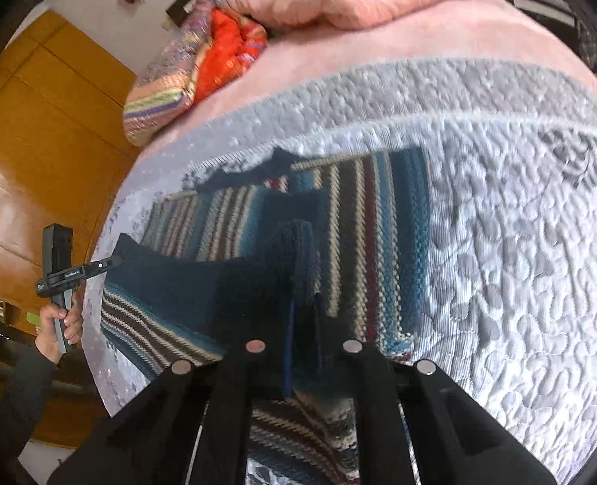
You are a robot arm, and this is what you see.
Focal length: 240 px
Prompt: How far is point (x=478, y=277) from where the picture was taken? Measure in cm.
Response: It's roughly 14 centimetres from the lens.

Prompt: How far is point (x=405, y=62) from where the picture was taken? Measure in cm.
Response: It's roughly 26 centimetres from the lens.

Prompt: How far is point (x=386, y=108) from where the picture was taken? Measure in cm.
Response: It's roughly 24 centimetres from the lens.

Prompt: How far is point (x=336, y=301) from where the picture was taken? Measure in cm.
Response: It's roughly 17 centimetres from the lens.

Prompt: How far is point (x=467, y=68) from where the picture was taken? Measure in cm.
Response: It's roughly 20 centimetres from the lens.

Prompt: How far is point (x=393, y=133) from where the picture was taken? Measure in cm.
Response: It's roughly 23 centimetres from the lens.

